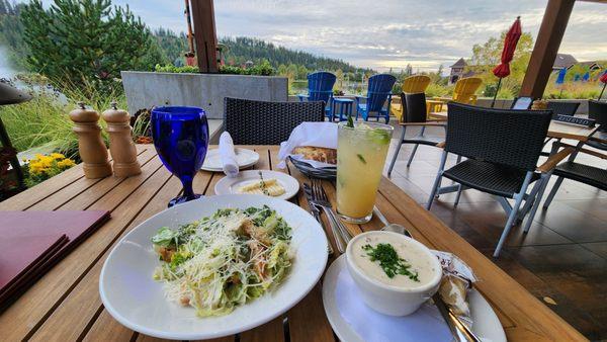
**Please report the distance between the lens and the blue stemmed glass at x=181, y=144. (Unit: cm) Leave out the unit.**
47.3

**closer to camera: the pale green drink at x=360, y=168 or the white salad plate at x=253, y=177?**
pale green drink

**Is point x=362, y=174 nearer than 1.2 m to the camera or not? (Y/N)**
Y.

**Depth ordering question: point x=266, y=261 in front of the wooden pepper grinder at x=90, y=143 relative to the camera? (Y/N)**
Y.

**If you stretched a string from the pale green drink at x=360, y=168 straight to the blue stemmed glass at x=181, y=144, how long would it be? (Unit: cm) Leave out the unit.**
29.0

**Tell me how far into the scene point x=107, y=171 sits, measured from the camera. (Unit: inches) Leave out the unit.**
24.4

